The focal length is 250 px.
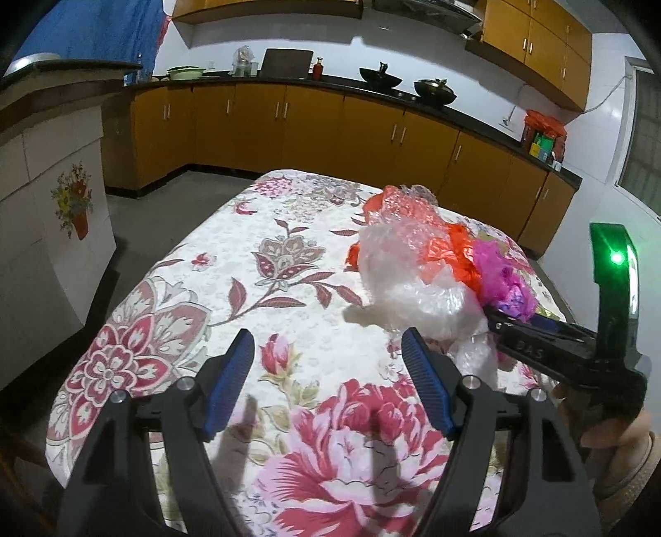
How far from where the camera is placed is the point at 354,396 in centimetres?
15.6

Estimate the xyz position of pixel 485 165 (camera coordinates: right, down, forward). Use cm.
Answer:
(105.5, -69.9, 136.7)

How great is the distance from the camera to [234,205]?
0.336 m

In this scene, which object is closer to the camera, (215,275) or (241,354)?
(241,354)

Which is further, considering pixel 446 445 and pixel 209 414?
pixel 446 445

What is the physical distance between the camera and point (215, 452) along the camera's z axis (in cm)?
10.7

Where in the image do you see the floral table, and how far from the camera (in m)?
(289,298), 0.219 m

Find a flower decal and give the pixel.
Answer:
(80, 224)

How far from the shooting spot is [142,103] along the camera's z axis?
0.958 m

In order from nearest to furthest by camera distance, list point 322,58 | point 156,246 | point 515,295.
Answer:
point 515,295 → point 156,246 → point 322,58

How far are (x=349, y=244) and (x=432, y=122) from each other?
1.465m

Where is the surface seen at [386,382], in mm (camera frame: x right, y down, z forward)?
(42, 82, 168)

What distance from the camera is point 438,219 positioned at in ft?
0.882

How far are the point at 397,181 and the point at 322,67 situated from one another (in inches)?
45.37

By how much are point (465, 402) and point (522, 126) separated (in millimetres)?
2589

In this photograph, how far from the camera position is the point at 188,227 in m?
1.151

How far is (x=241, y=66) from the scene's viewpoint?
1.477 meters

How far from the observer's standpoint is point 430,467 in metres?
0.117

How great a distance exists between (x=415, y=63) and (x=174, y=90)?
5.969 ft
